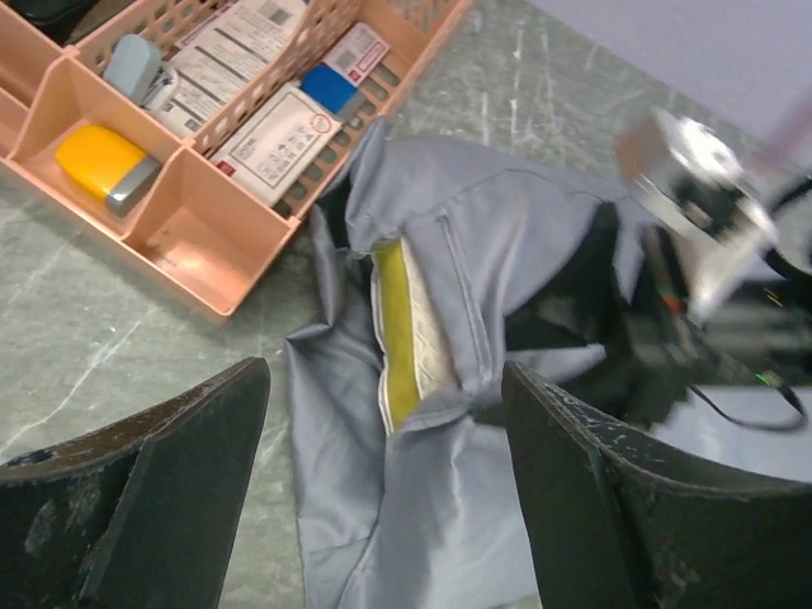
Ignoring sideways offset, the pillow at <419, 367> is ahead of the fingertips along the tool axis by 0.106 meters.
With respect to the fingers, the fabric at <373, 495> is located on the left.
The distance from the camera to the fabric at <373, 495> is 0.392 meters.
